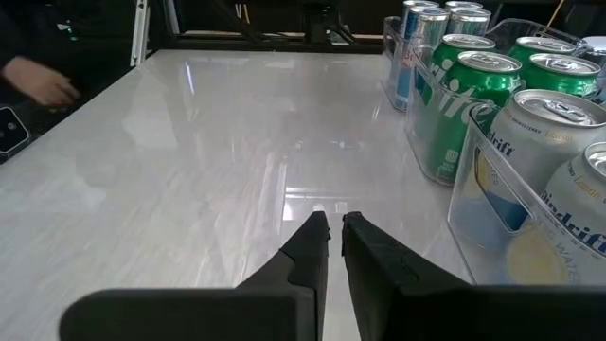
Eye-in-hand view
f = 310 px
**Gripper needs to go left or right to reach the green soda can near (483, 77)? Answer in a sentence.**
From the hand's current position, the green soda can near (483, 77) is to the right.

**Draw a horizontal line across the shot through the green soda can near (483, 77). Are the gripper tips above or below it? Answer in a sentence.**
The gripper tips appear below the green soda can near (483, 77) in the shot.

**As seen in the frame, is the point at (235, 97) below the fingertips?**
No.

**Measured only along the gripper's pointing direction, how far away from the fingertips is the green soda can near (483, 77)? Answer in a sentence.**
Ignoring sideways offset, the green soda can near (483, 77) is ahead of the fingertips along the approach axis by 18.8 centimetres.

